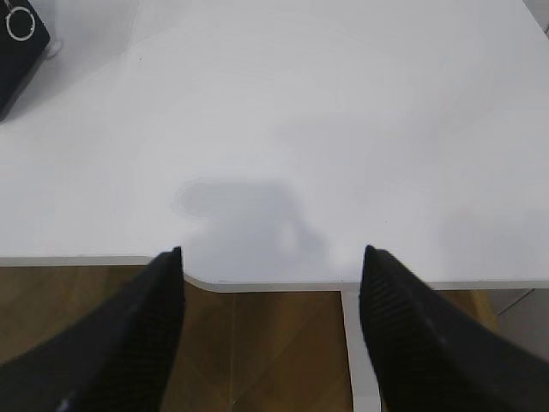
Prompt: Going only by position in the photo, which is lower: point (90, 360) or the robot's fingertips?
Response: point (90, 360)

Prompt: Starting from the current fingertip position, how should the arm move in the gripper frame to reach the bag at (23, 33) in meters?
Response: left 0.235 m, up 0.041 m, forward 0.345 m

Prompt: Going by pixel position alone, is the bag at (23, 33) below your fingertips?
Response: no

